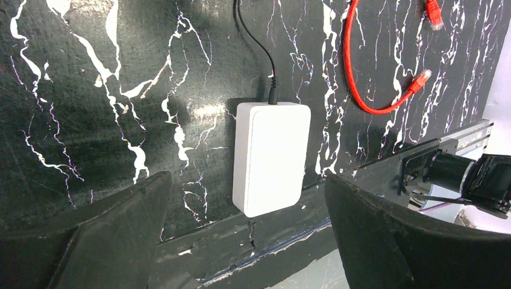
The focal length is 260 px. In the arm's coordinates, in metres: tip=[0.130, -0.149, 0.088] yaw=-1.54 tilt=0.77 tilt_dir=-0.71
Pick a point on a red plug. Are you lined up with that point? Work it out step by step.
Red plug: at (417, 84)
Going straight down, the gripper lands at: (193, 141)
Gap right in the picture ≈ 0.333 m
Gap up in the picture ≈ 0.031 m
Picture right, in the arm's axes = (cos(yaw), sin(yaw)) = (cos(-1.54), sin(-1.54)) = (0.031, -1.000)
Picture up, in the arm's axes = (-sin(yaw), cos(yaw)) = (1.000, 0.031)
Move = gap right × picture right + gap up × picture up = 0.333 × (0.031, -1.000) + 0.031 × (1.000, 0.031) = (0.041, -0.332) m
New position = tip + move = (0.130, -0.149) + (0.041, -0.332) = (0.171, -0.481) m
Length of the move = √(0.041² + (-0.332)²) = 0.335 m
Lined up (within 0.02 m)? 0.335 ≥ 0.02, so no
